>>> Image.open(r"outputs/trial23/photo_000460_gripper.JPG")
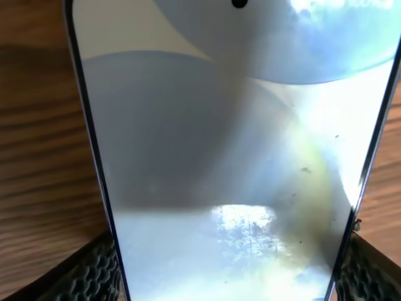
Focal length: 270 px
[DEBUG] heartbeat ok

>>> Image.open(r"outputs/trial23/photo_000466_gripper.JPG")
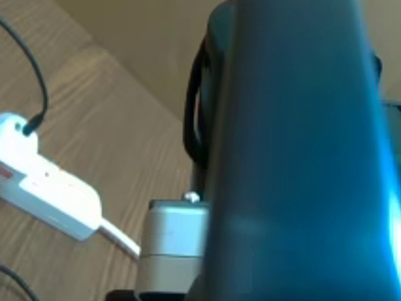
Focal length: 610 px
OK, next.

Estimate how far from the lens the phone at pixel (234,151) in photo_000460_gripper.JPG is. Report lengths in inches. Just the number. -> 2.9
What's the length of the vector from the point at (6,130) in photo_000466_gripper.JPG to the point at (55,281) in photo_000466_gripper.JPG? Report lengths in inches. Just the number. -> 5.8
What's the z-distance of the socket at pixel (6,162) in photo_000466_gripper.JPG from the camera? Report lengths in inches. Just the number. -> 22.2
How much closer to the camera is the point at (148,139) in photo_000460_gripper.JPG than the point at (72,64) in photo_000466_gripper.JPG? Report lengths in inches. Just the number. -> 32.0
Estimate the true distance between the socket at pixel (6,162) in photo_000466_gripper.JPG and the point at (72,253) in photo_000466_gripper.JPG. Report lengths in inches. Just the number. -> 4.9
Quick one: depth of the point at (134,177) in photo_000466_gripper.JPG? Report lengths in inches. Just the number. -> 32.1
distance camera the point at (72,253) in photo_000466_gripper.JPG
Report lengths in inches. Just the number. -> 24.9
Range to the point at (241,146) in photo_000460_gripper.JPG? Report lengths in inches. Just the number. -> 2.8
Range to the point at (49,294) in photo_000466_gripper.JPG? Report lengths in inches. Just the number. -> 22.7
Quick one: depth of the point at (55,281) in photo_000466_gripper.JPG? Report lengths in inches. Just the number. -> 23.2
